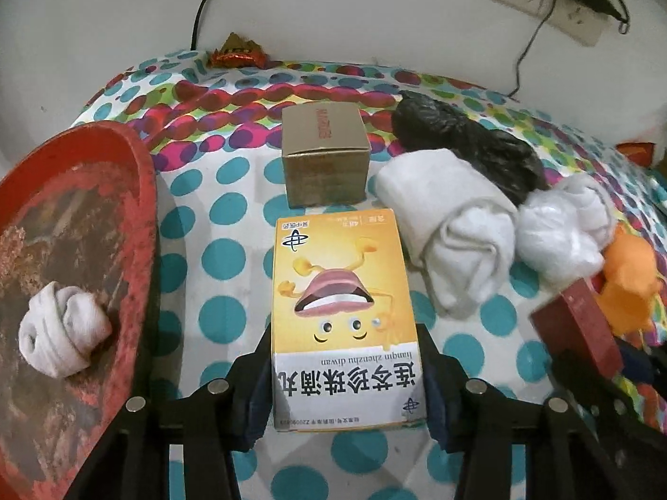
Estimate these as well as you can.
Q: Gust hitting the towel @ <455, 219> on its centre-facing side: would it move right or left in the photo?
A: right
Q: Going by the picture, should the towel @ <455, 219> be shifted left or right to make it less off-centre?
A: left
